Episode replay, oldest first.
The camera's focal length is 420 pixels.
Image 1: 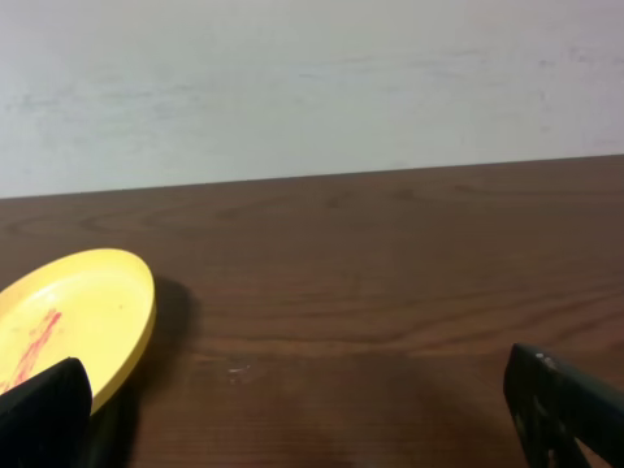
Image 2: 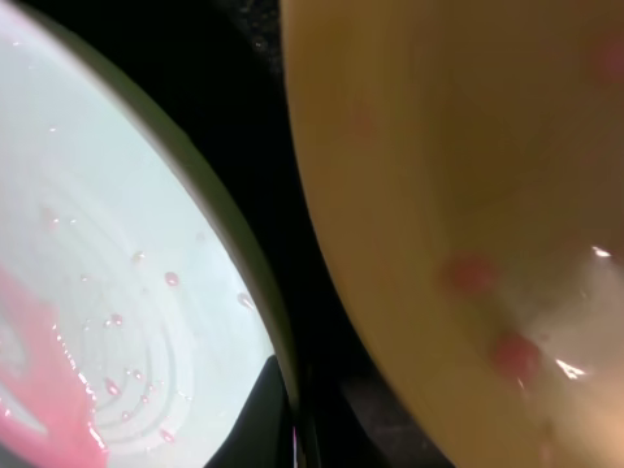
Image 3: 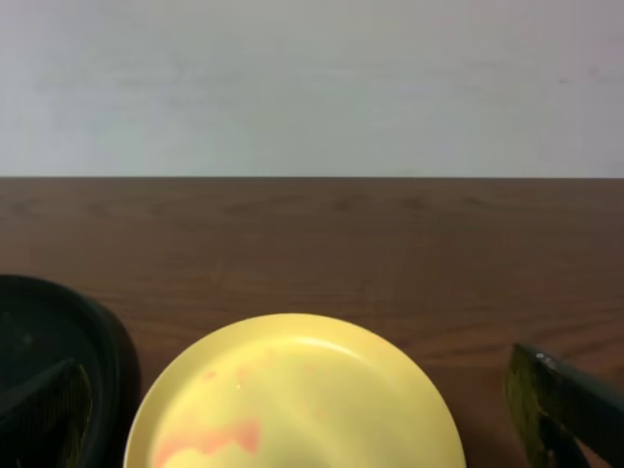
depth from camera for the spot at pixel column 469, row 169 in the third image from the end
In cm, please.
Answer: 61.2 centimetres
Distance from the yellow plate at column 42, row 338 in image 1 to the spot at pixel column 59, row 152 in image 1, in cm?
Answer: 37.6 centimetres
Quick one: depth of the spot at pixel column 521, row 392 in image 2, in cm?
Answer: 8.3 centimetres
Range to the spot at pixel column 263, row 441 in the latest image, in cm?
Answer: 26.2 centimetres
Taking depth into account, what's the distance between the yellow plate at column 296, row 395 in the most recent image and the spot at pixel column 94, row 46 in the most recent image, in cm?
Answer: 51.9 centimetres
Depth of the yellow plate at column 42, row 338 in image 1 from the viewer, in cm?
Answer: 32.9 centimetres
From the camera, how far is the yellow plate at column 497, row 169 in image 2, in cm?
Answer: 6.9 centimetres
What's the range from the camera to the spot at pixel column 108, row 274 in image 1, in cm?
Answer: 36.4 centimetres
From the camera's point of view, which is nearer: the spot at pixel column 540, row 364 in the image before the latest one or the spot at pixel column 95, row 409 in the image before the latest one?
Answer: The spot at pixel column 540, row 364 in the image before the latest one
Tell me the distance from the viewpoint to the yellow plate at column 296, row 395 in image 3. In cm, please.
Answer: 29.1 centimetres
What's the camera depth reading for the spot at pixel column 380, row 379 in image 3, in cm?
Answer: 29.3 centimetres
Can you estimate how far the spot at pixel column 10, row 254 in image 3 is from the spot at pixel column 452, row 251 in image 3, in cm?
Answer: 49.2 centimetres
